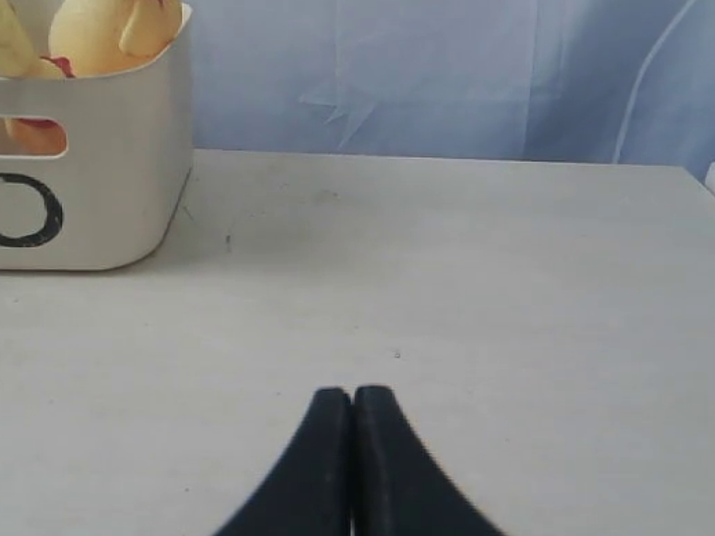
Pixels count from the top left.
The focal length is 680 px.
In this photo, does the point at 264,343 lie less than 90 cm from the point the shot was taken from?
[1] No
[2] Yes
[2] Yes
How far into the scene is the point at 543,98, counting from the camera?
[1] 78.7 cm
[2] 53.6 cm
[1] 78.7 cm
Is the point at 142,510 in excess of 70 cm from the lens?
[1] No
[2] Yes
[1] No
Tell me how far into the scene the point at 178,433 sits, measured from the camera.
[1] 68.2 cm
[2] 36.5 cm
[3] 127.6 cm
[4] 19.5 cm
[2] 36.5 cm
